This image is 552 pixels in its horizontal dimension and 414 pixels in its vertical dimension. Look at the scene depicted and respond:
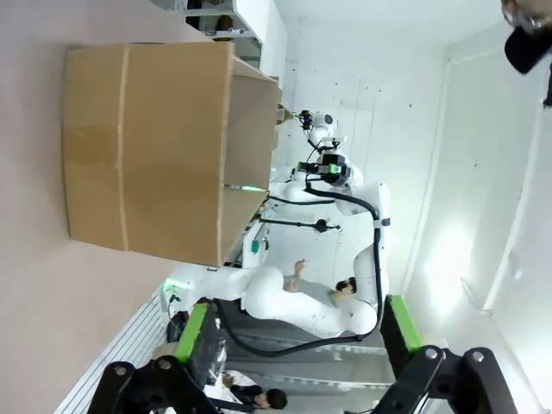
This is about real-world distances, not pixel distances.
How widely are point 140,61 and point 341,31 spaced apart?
284.2cm

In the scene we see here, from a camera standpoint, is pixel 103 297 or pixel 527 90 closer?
pixel 103 297

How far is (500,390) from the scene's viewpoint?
0.07 metres

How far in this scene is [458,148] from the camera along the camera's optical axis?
7.716ft

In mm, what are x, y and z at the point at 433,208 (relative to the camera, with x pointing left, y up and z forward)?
(-1486, 141, 2822)

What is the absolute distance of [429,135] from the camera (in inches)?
107.07

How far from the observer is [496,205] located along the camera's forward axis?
1.78m

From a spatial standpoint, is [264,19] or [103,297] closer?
[103,297]

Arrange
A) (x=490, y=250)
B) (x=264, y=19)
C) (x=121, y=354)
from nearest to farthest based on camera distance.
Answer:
(x=121, y=354), (x=264, y=19), (x=490, y=250)

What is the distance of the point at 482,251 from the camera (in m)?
1.91

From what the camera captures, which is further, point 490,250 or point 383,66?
point 383,66

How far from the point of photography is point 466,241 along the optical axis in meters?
2.16

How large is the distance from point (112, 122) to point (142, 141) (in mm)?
43

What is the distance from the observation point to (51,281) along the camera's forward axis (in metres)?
0.32

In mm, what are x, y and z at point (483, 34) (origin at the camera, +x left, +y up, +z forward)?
(-1571, 1467, 1758)

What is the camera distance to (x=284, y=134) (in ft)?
9.63

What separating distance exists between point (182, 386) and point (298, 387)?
10.661 feet

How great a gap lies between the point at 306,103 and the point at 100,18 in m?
2.69

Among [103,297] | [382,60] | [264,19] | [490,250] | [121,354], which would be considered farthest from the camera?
[382,60]

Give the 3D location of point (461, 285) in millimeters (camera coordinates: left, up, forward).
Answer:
(-1422, -497, 2173)

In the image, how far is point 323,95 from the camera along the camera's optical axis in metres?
2.77

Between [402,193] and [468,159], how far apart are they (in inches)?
34.20

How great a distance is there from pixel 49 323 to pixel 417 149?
307.7 cm
